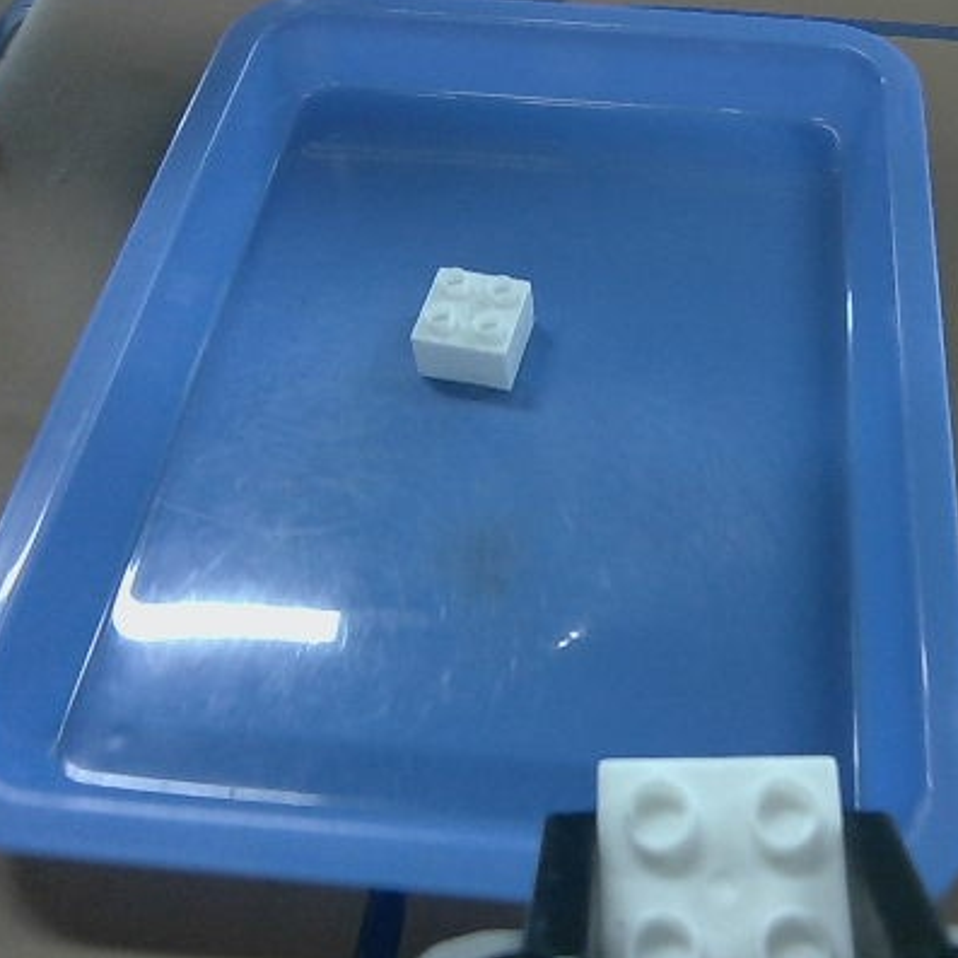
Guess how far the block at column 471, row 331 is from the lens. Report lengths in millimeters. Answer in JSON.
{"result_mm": 362}

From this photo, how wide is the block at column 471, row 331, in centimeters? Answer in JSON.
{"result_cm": 3.6}

